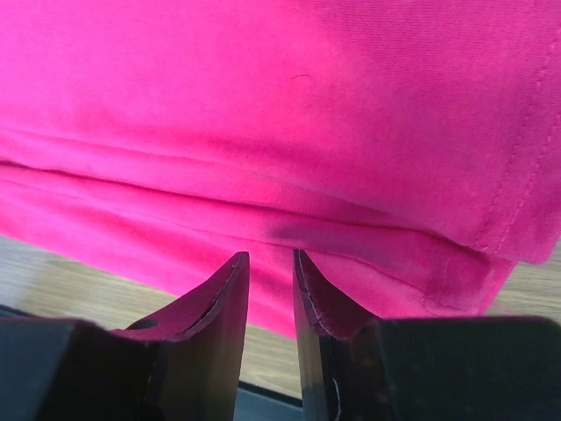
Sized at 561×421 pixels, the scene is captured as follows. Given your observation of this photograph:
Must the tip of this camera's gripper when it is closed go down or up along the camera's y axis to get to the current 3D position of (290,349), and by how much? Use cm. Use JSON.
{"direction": "down", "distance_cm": 7.1}

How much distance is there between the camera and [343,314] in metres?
0.08

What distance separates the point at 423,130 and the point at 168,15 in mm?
98

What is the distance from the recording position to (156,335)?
0.06 meters

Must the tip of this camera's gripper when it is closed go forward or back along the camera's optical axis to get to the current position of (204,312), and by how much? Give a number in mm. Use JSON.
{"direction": "back", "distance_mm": 67}

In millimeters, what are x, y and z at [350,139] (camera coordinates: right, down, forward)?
(24, -26, 124)

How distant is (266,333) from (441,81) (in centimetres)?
18.3

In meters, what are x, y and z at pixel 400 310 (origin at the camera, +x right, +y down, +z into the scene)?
(0.056, 0.046, 0.163)

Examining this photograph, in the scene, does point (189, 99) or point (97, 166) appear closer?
point (189, 99)

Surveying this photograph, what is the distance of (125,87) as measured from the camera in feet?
0.49

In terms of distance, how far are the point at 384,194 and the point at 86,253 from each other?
226mm

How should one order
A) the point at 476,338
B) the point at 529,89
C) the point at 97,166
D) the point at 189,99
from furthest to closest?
the point at 97,166, the point at 189,99, the point at 529,89, the point at 476,338

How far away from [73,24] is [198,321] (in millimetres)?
140

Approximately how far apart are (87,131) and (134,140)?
31mm

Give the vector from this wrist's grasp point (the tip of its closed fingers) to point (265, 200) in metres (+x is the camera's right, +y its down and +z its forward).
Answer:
(-0.003, -0.025, 0.011)

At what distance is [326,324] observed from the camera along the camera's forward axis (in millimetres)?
72

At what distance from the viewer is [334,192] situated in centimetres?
13.9

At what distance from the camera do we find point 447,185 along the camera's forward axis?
0.12 meters

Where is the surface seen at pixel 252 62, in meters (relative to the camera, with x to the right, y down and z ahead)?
(-0.010, -0.053, 0.121)

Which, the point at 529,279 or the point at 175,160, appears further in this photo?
the point at 175,160

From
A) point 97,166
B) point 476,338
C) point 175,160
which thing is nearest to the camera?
point 476,338

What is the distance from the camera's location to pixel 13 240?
0.31 m

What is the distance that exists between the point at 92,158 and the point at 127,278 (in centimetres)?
10.0

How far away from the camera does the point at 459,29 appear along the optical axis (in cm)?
9.3

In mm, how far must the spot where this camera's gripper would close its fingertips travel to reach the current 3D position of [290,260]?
25

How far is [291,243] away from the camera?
16.5cm

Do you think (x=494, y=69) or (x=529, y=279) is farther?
(x=529, y=279)
